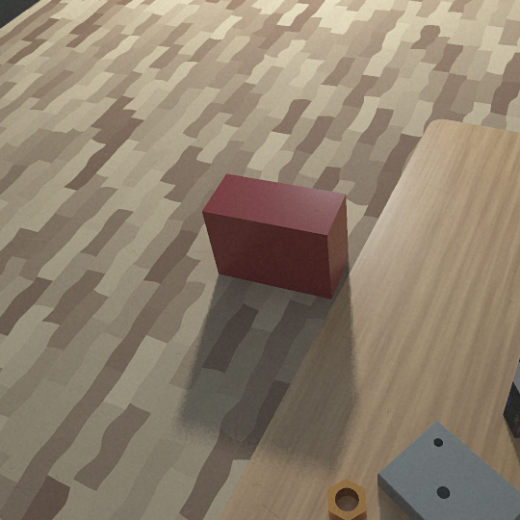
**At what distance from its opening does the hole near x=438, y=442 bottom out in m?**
0.007 metres

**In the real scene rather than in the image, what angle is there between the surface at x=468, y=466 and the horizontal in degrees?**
0 degrees

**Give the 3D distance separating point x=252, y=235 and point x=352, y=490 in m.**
0.167 metres

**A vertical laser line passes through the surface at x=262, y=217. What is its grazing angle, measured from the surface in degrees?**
89 degrees

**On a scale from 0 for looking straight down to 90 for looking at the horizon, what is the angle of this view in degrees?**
44 degrees

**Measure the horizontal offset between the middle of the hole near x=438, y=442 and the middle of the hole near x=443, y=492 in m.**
0.027 metres

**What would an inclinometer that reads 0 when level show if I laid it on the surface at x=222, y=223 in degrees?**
90 degrees

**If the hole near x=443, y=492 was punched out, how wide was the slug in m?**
0.006 metres

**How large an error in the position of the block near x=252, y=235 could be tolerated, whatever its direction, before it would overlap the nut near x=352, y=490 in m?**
0.130 metres

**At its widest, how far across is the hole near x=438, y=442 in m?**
0.005 metres

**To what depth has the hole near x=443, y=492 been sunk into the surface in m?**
0.007 metres

